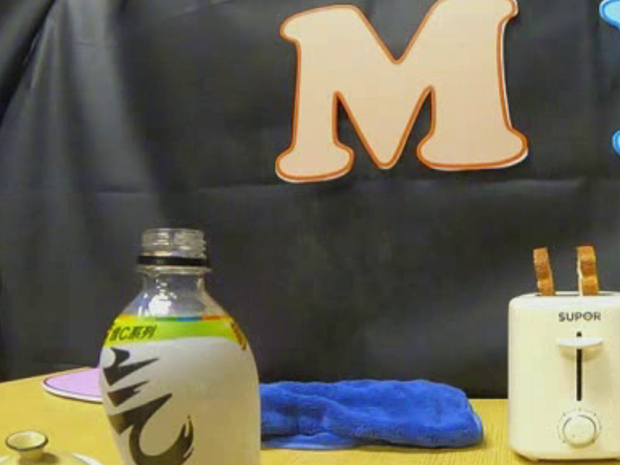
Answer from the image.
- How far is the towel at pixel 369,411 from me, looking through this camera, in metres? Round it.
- ~0.53 metres
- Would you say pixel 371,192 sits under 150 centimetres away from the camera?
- Yes
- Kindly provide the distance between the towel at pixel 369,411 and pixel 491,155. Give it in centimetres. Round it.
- ~44 centimetres
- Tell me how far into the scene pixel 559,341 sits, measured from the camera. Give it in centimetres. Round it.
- ~40 centimetres
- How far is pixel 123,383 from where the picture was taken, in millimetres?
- ~165 millimetres
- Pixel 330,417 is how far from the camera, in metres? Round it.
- ~0.53 metres
